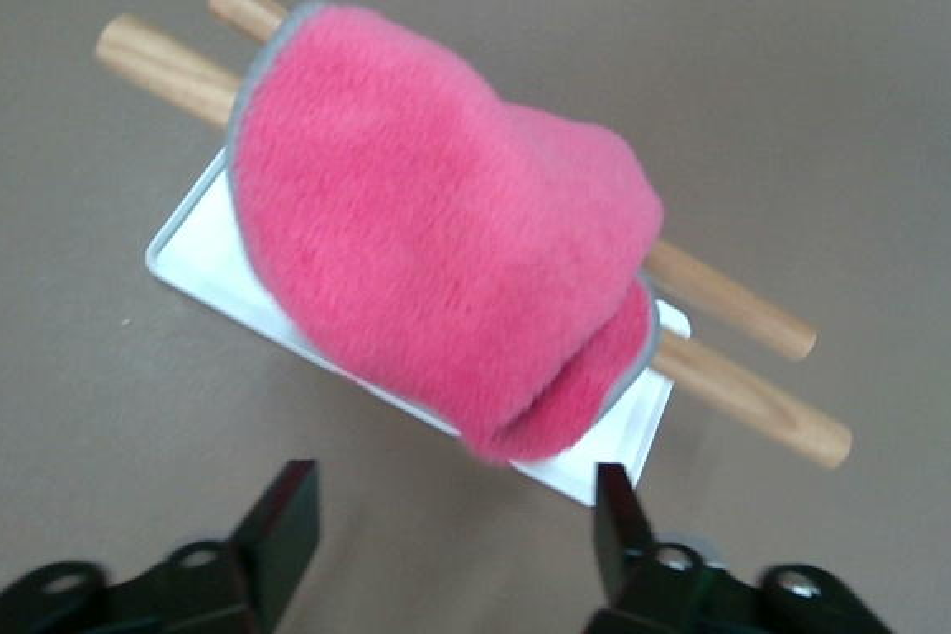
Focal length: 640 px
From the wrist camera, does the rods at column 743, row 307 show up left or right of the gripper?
Going by the photo, right.
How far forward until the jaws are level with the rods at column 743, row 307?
Roughly 6.4 cm.
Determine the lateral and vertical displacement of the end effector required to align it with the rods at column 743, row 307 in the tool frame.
It's 9.7 cm right and 3.5 cm up.
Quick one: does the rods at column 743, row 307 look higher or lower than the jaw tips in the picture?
The rods at column 743, row 307 is higher in the picture.
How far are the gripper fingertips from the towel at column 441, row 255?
About 7.4 cm from the towel at column 441, row 255.
